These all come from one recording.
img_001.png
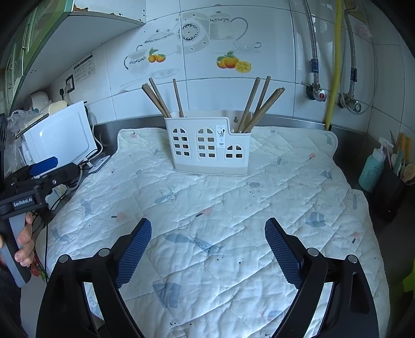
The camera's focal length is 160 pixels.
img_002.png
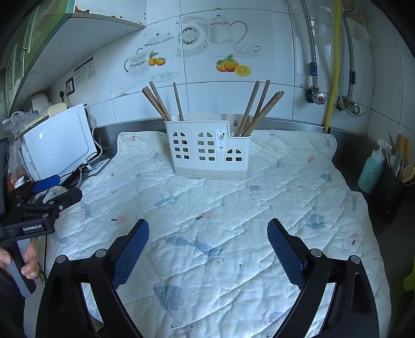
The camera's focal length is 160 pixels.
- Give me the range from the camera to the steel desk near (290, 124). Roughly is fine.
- 16 inches
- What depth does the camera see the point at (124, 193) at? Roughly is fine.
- 14 inches
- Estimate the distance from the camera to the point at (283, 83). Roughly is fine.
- 15 inches
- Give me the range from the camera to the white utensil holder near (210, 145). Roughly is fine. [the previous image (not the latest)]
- 14 inches
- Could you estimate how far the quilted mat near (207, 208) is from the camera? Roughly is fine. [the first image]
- 12 inches
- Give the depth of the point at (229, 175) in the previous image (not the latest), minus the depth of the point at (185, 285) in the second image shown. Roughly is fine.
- 8 inches
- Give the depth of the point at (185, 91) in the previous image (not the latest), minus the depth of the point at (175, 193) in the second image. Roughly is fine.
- 4 inches
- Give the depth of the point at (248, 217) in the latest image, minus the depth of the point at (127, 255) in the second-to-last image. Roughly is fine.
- 8 inches
